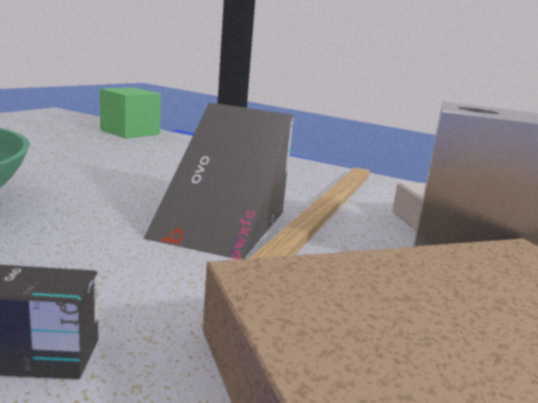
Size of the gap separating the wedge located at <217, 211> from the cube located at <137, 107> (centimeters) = 16.8
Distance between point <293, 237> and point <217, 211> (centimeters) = 4.0
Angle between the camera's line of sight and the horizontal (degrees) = 19
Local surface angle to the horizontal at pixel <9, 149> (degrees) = 59
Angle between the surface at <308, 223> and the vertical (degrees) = 89
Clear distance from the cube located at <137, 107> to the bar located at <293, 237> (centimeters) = 19.2
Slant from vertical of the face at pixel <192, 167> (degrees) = 51
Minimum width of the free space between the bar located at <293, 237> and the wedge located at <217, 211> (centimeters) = 0.6
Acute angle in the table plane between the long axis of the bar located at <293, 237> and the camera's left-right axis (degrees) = 67
